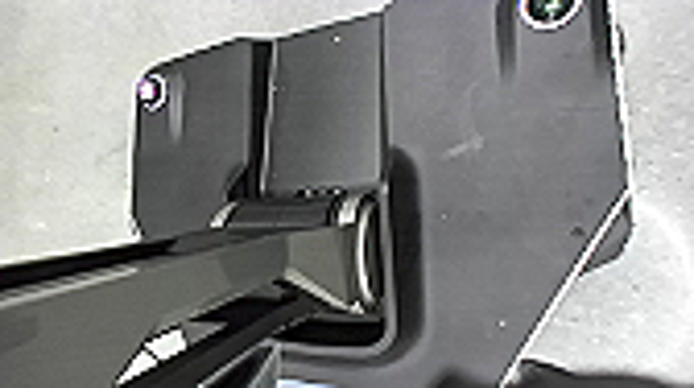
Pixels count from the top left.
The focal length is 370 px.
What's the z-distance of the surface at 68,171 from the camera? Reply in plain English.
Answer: Depth: 1067 millimetres.
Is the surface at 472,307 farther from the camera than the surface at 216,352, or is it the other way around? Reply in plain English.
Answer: It's the surface at 472,307.
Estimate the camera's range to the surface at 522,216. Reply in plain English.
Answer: About 363 millimetres.
